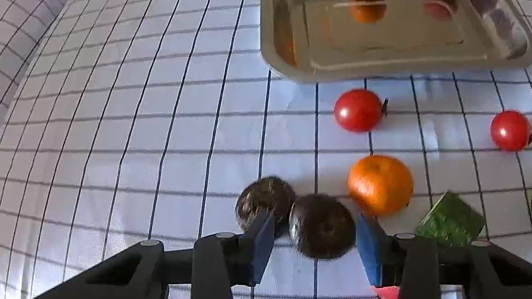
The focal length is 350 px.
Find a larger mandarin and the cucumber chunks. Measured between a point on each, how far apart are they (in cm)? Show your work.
Larger mandarin: at (380, 184), depth ≈ 21.0 cm
Cucumber chunks: at (451, 221), depth ≈ 19.7 cm
Difference in the image plane ≈ 4.8 cm
Depth difference = 21.0 - 19.7 = 1.3 cm
Distance = √(difference in the image plane² + depth difference²) = √(4.8² + 1.3²) = 5.0 cm
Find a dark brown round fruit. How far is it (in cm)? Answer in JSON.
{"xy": [321, 225], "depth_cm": 20.4}
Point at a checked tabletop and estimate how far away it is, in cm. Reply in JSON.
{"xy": [129, 69], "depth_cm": 31.2}
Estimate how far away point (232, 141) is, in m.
0.266
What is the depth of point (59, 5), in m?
0.411
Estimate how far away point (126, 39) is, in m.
0.337
